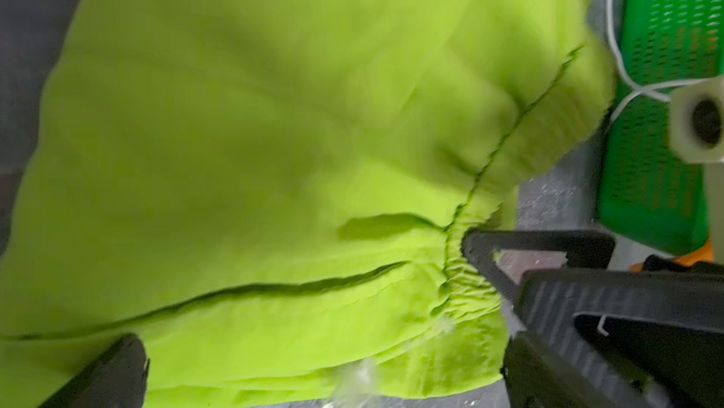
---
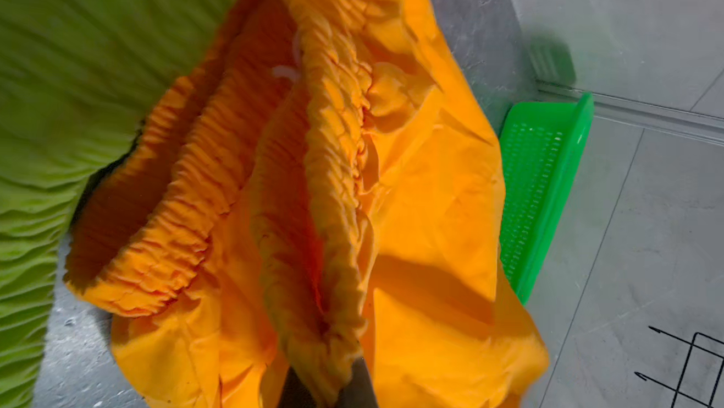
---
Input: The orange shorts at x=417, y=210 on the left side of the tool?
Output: no
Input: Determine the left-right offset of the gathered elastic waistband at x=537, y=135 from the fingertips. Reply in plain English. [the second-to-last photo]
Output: Laterally, the gathered elastic waistband at x=537, y=135 lies away from the gripper tips by 114 mm right.
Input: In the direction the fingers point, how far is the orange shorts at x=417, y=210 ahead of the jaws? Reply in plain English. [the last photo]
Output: The approach depth from the fingertips to the orange shorts at x=417, y=210 is about 153 mm.
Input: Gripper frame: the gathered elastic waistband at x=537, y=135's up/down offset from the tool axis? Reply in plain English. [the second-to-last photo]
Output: In the gripper frame, the vertical correction needed to align with the gathered elastic waistband at x=537, y=135 is 8 mm up.
